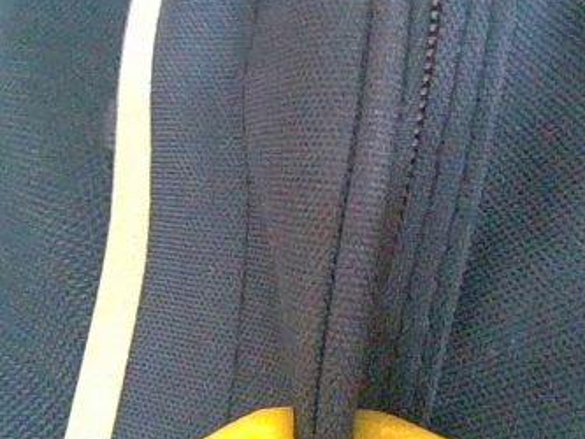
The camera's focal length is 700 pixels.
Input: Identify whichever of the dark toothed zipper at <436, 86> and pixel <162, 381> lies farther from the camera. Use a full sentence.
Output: Of the two, the dark toothed zipper at <436, 86> and pixel <162, 381>, the farther is pixel <162, 381>.
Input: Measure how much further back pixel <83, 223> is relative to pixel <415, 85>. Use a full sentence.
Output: Compared with pixel <415, 85>, pixel <83, 223> is farther from the lens by 4.3 cm.
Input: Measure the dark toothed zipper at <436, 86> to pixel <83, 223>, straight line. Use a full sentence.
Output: The distance separating the dark toothed zipper at <436, 86> and pixel <83, 223> is roughly 7.5 cm.
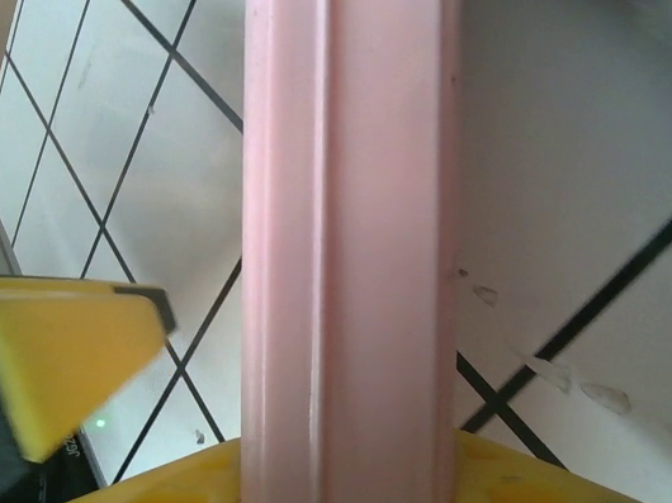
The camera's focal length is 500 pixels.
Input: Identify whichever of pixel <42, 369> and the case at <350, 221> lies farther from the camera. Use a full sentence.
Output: Of the two, pixel <42, 369> and the case at <350, 221>, the farther is pixel <42, 369>.
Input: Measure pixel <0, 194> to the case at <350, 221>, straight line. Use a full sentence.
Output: The distance separating pixel <0, 194> and the case at <350, 221> is roughly 40.4 cm.
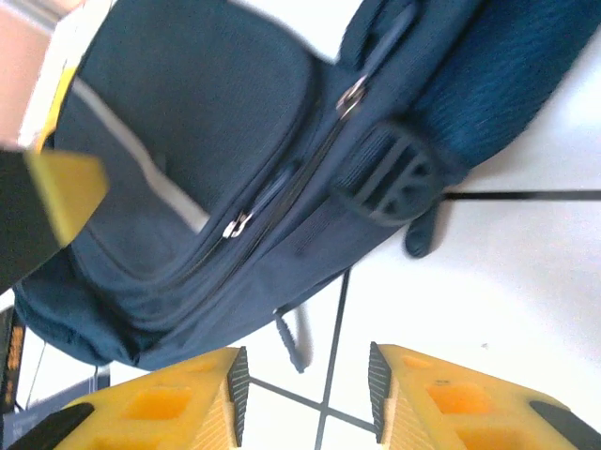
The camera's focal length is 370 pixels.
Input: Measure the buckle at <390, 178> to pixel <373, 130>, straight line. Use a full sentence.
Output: The distance separating the buckle at <390, 178> and pixel <373, 130> is roughly 2.0 cm.
